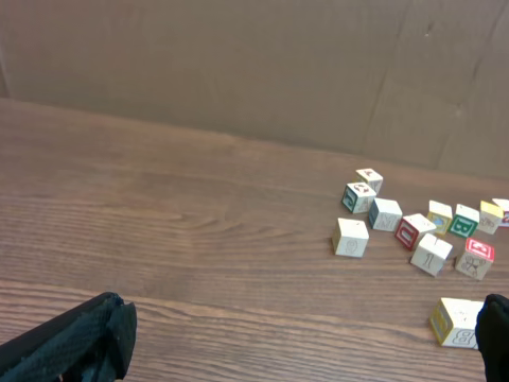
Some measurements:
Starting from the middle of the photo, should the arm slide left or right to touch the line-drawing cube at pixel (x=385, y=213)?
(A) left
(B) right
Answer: (B)
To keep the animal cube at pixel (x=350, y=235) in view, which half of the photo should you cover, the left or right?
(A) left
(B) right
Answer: (A)
